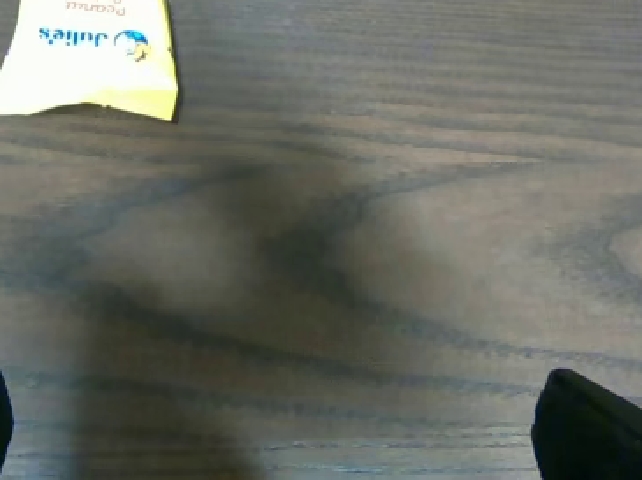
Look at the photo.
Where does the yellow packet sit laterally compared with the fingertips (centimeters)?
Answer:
Left by 6.4 cm.
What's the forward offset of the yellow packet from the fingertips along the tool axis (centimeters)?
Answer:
13.7 cm.
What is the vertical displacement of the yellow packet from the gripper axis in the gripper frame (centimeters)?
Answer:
Up by 2.7 cm.
